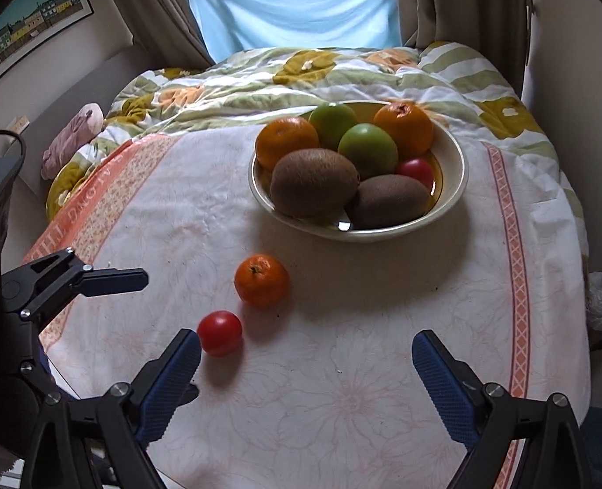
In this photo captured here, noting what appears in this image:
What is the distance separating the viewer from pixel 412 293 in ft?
0.574

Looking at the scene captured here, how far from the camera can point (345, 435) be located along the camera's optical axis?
13.1cm

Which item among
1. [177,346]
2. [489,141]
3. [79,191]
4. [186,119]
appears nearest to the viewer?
[177,346]

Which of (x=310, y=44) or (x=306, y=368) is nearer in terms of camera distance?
(x=306, y=368)

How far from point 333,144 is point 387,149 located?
0.060 metres

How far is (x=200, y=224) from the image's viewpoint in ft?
0.843

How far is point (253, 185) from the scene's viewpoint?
0.219 metres

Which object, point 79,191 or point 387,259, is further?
point 79,191

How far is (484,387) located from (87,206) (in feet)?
1.782

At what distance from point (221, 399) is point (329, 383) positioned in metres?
0.076

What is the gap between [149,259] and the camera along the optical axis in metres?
0.248

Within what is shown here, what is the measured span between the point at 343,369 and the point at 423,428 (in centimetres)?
6.6

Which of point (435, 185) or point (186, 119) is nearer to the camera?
point (435, 185)

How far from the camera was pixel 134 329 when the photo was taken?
0.203 meters

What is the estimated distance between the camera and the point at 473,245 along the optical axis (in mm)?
184

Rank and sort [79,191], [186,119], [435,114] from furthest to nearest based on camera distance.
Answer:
[186,119]
[435,114]
[79,191]

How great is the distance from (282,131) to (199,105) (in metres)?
0.859

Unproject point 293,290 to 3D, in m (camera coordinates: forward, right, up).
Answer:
(0.196, -0.005, -0.034)

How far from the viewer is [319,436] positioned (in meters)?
0.134

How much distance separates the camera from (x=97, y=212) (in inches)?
13.28

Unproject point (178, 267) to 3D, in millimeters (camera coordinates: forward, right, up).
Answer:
(232, -113, -21)

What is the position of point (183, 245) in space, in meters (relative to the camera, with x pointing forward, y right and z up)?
(0.246, -0.115, 0.000)

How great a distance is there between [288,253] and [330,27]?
4.701 feet
